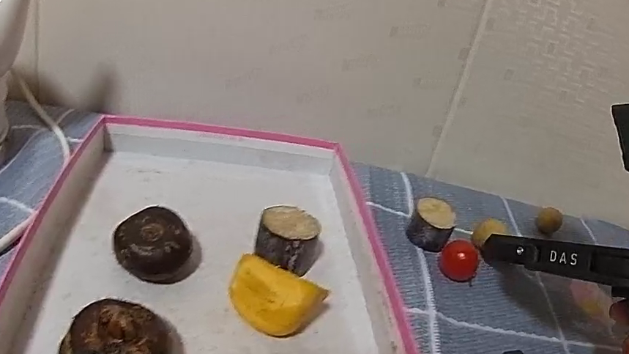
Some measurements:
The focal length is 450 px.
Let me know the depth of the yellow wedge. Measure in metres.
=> Approx. 0.21 metres.
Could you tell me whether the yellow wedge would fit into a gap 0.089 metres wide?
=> Yes.
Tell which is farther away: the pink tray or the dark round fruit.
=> The pink tray.
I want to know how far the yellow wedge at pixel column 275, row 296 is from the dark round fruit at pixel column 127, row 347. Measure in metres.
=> Approx. 0.07 metres.
